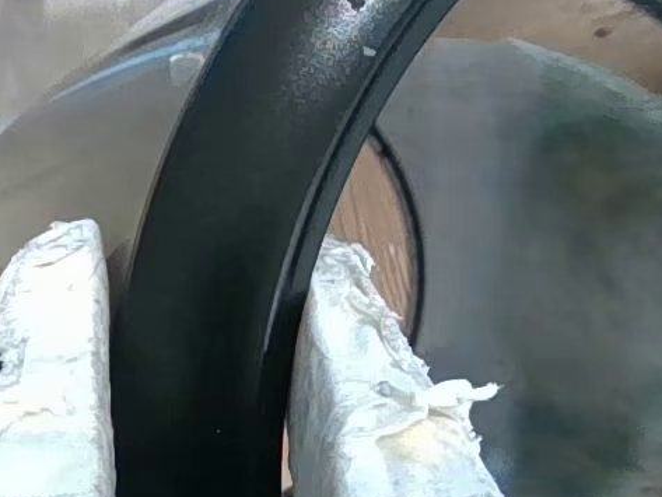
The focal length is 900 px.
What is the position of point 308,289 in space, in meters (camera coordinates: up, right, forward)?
(-0.004, -0.002, 0.086)

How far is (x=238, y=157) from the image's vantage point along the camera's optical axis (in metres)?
0.085

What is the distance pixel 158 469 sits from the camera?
0.275 feet

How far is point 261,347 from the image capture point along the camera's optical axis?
3.32 inches

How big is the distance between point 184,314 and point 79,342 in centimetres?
1.2

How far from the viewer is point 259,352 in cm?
8.4

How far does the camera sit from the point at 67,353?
74 millimetres

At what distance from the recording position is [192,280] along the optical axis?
3.28 inches

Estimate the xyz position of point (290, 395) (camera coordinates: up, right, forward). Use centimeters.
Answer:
(-1.4, -0.4, 8.6)

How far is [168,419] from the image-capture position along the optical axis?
0.083 m

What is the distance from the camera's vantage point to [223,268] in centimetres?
8.3

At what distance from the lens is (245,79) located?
0.086 meters

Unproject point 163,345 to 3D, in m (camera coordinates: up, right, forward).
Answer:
(-0.009, -0.016, 0.083)
